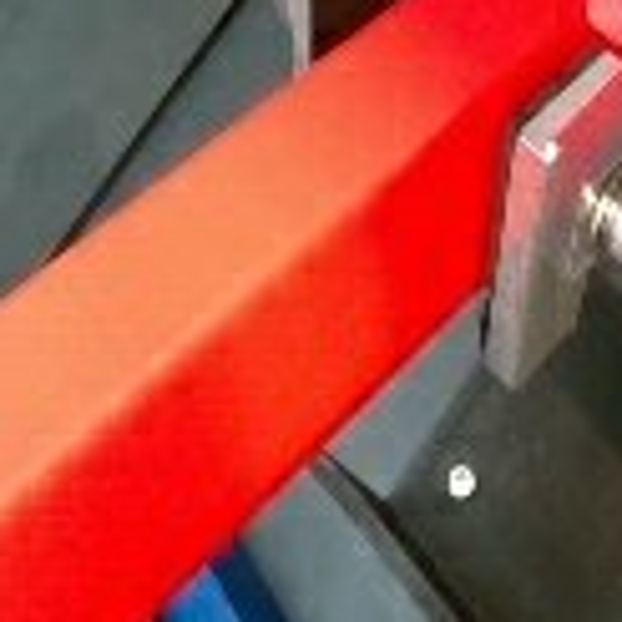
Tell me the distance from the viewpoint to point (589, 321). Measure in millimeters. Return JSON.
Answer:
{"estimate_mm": 279}
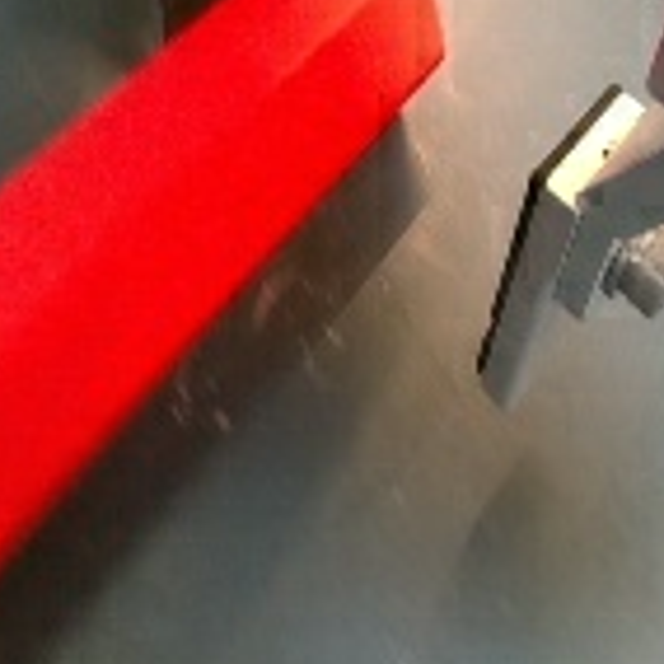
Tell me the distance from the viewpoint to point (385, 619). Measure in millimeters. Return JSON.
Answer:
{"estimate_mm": 129}
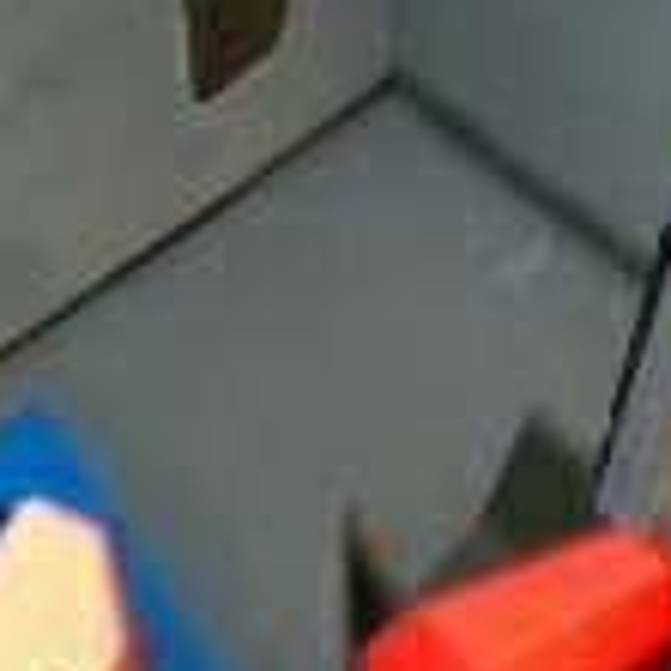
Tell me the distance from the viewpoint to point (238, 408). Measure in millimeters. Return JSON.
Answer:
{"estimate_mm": 437}
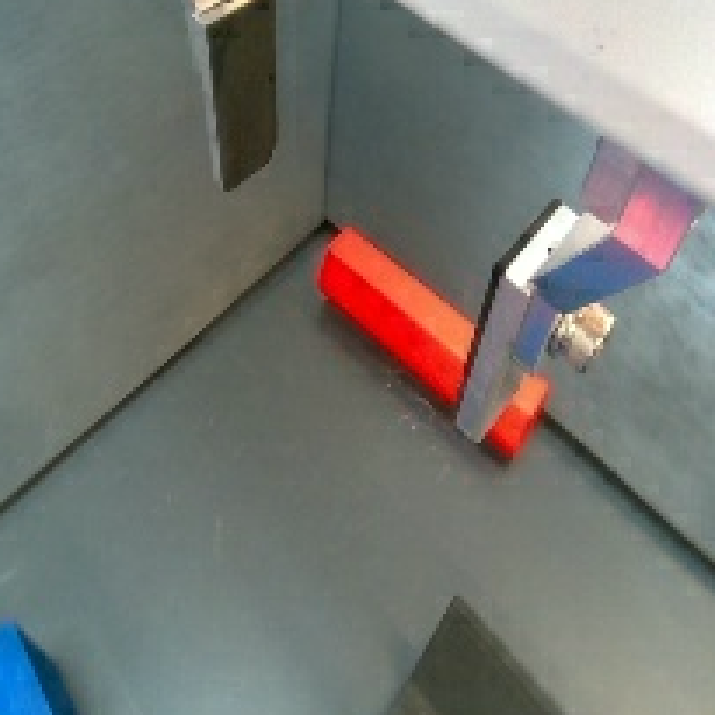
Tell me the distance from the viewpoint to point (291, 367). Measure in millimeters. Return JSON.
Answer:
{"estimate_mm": 355}
